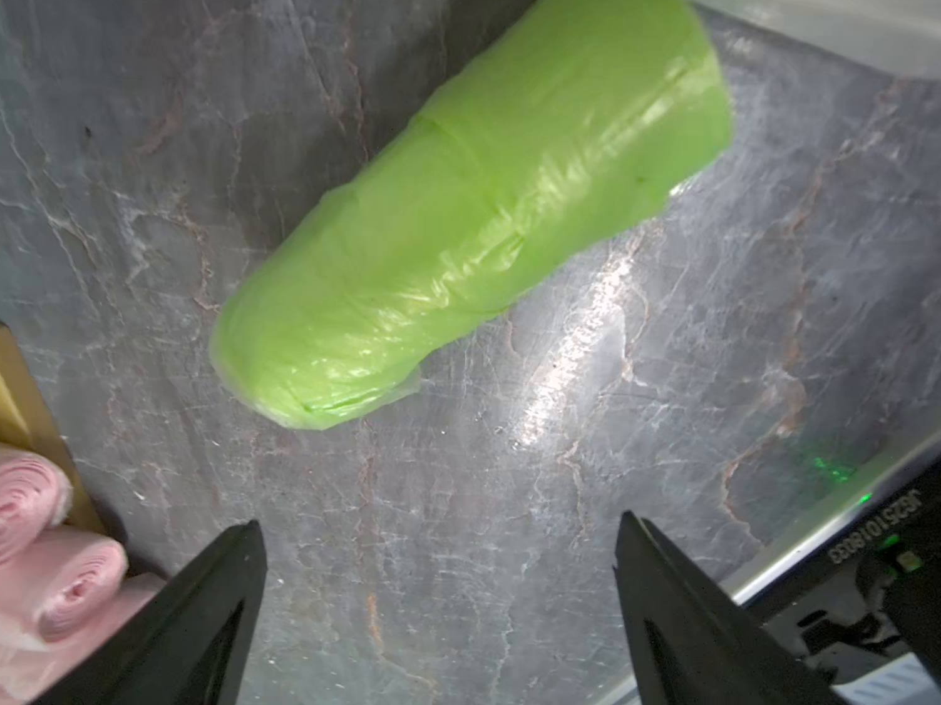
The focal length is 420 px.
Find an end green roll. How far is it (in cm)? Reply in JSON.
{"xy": [549, 149], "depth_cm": 8.3}
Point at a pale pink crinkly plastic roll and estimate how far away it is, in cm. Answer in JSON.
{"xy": [23, 605], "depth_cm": 19.8}
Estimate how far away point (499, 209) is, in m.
0.091
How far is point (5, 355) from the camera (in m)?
0.189
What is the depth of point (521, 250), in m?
0.097
